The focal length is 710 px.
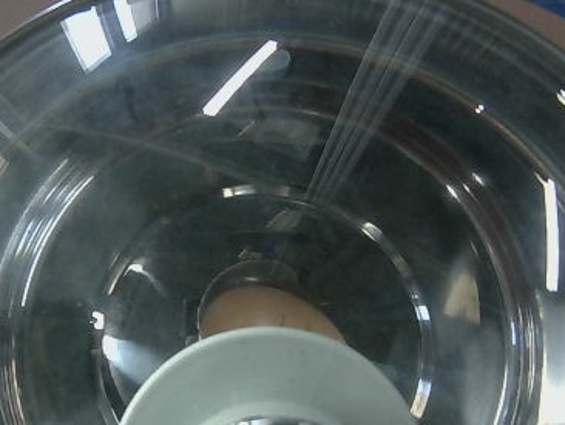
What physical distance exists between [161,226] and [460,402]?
0.131 metres

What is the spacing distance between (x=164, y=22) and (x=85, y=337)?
0.132 meters

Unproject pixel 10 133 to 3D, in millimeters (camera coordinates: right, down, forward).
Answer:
(-75, -22, 193)

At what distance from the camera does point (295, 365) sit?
14.9 centimetres

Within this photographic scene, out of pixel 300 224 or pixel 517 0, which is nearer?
pixel 300 224

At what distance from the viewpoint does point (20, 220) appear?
217 mm

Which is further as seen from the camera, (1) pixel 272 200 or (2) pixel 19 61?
(1) pixel 272 200

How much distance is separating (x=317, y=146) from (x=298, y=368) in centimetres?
11.8

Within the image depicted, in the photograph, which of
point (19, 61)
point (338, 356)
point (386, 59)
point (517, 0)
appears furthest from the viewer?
point (517, 0)

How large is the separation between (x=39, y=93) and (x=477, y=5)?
115 millimetres

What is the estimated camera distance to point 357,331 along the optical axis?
283mm

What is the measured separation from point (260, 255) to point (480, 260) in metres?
0.082

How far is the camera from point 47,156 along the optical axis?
0.208m

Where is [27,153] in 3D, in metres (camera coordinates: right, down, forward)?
(-0.073, -0.017, 0.201)

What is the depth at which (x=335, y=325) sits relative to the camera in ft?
0.924

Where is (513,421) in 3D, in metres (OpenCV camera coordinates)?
(0.081, 0.073, 0.254)

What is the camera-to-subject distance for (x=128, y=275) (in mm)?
275

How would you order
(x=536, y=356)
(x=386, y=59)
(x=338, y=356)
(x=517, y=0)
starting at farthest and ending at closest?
(x=517, y=0) > (x=536, y=356) > (x=386, y=59) > (x=338, y=356)

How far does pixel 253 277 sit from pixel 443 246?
7.3 cm

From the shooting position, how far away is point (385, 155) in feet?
0.826

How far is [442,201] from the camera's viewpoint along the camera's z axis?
0.257 meters

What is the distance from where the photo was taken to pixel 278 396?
0.147m
